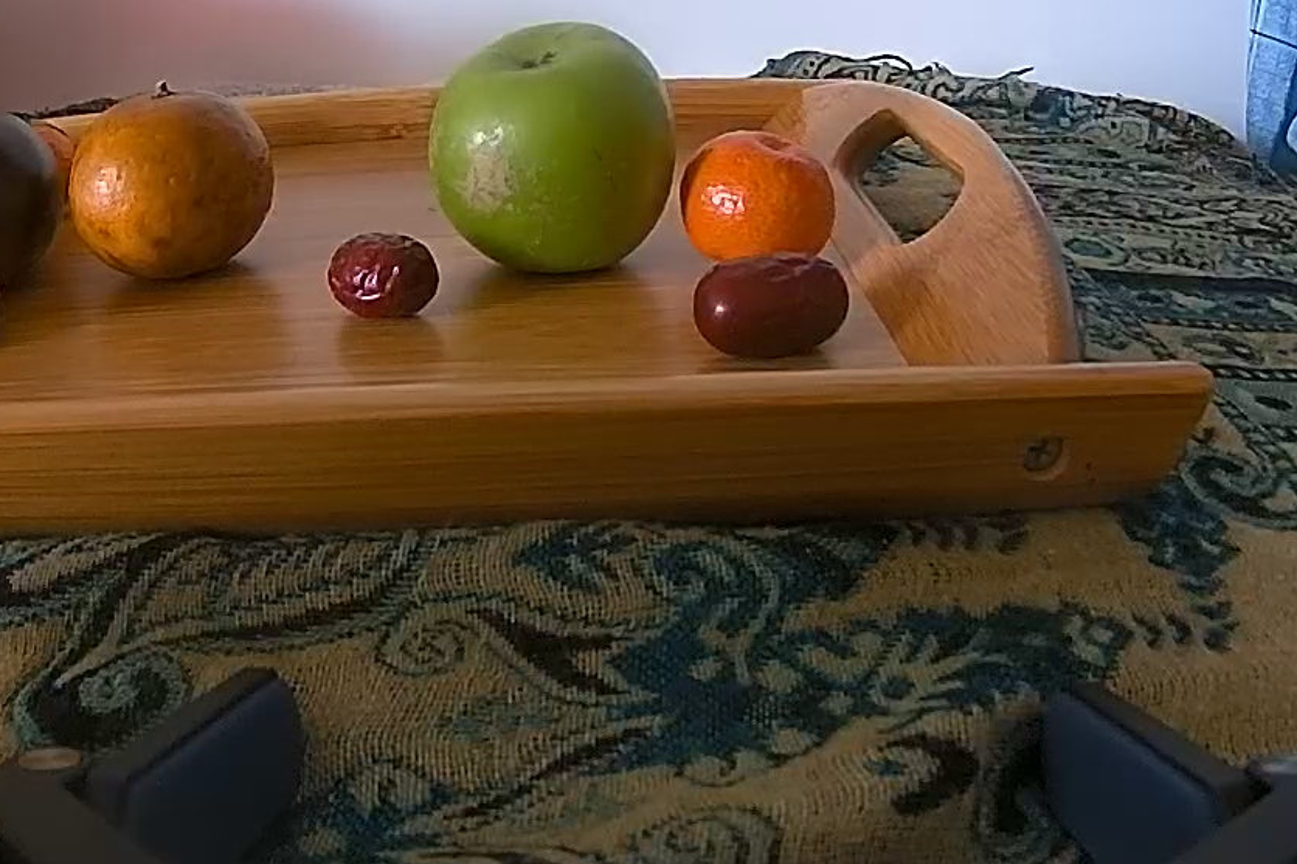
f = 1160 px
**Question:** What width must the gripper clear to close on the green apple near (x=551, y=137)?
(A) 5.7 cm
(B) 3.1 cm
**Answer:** (A)

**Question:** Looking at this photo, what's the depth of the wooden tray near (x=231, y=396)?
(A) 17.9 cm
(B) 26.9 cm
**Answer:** (A)

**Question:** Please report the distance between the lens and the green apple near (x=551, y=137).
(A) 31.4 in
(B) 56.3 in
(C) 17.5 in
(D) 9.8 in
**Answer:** (D)

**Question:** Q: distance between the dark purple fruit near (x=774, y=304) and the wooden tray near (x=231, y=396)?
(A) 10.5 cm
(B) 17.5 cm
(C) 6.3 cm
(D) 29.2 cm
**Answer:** (A)

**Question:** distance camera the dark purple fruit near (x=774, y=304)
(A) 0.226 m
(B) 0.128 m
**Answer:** (A)

